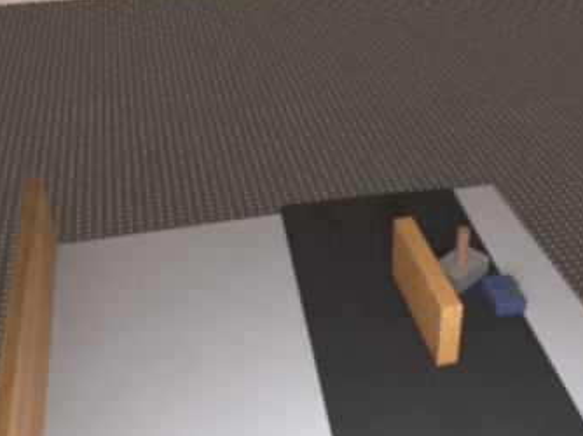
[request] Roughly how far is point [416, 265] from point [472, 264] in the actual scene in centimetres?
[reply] Around 14.0 cm
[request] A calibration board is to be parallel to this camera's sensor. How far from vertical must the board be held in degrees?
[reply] Around 34 deg
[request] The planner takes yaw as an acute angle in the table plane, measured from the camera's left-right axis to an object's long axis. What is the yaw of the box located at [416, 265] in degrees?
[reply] Around 79 deg
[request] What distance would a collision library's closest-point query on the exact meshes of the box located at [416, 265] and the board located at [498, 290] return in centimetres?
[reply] Around 8.9 cm
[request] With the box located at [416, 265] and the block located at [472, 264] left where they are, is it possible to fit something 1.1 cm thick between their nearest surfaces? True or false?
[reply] True
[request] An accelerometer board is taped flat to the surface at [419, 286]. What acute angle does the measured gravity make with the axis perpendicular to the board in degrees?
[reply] Around 89 deg
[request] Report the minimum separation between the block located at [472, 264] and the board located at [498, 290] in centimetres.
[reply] Around 1.4 cm
